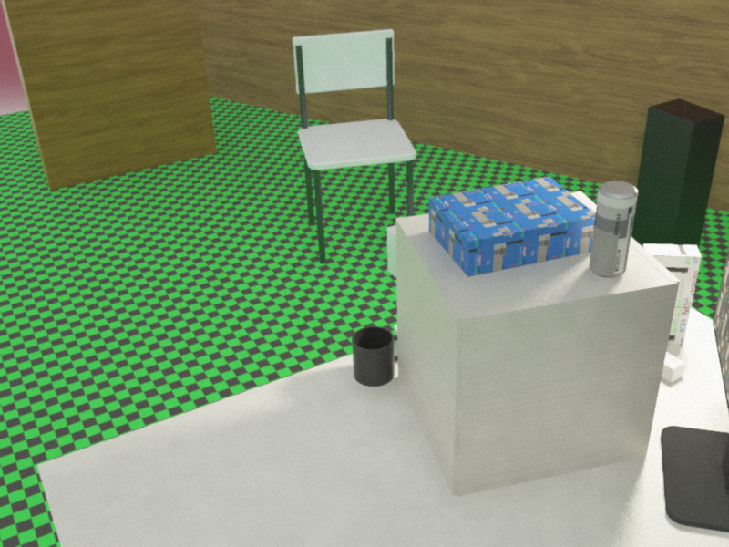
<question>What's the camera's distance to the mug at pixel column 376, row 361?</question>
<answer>It's 153 cm away.</answer>
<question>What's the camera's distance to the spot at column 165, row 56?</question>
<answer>It's 424 cm away.</answer>
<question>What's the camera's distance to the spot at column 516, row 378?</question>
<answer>It's 122 cm away.</answer>
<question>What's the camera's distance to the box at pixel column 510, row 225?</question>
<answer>It's 124 cm away.</answer>
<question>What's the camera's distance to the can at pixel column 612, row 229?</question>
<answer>It's 118 cm away.</answer>
